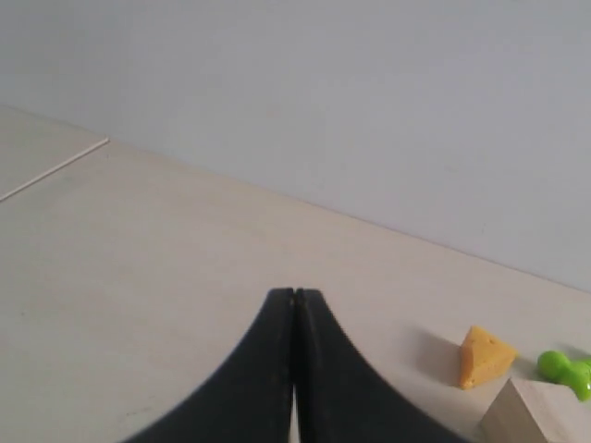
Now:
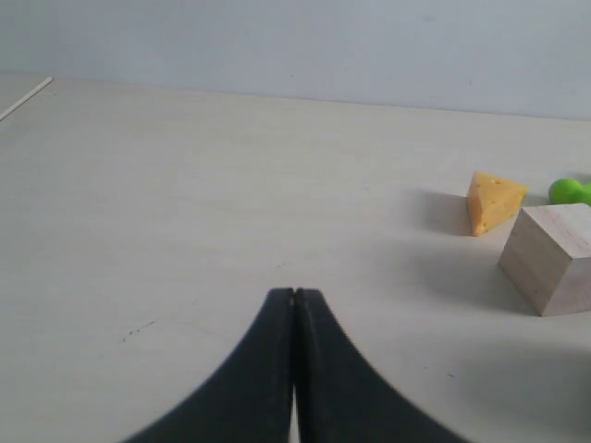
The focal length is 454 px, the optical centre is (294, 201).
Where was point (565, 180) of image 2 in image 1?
[555, 353]
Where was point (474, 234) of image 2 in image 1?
[462, 387]
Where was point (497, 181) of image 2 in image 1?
[491, 340]
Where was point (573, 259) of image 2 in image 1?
[549, 442]
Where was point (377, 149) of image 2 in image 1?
[385, 276]
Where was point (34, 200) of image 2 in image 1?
[68, 257]
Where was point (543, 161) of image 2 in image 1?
[537, 325]
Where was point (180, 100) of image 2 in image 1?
[216, 185]
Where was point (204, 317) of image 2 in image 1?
hidden
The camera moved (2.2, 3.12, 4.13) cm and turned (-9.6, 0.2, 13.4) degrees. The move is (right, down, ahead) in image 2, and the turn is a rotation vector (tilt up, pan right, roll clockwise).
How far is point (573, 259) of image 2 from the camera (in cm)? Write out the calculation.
Same point in image 1: (549, 442)
Lens distortion: small
Without the rotation = (549, 442) rotated by (9.6, -0.2, -13.4) degrees = (569, 292)
Parallax in y = 292 − 259 = 33 px
Pixels from centre = 292 − 201 = 91 px
Depth = (focal length × move down − pixels from centre × move ahead) ÷ parallax = (454 × 3.12 − 91 × 4.13) ÷ 33 = (1416.48 − 375.83) ÷ 33 = 1040.65 ÷ 33 = 31.5 cm
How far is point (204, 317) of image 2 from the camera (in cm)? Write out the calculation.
Same point in image 1: hidden, so can't triangulate
Depth ≈ 32.8 cm
